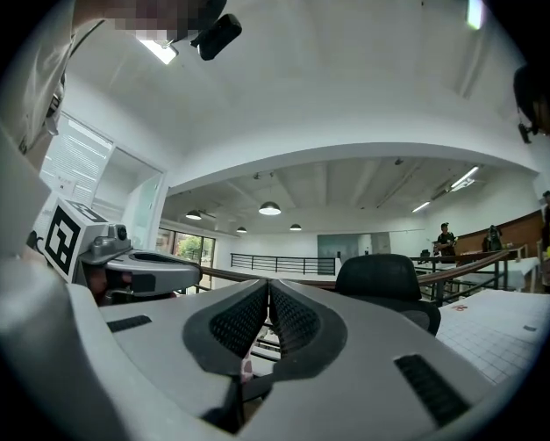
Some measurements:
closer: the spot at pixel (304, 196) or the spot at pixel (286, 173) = the spot at pixel (286, 173)
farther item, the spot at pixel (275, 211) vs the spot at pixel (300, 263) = the spot at pixel (300, 263)
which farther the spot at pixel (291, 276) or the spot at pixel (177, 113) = the spot at pixel (291, 276)
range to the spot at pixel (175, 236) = 15.8 ft
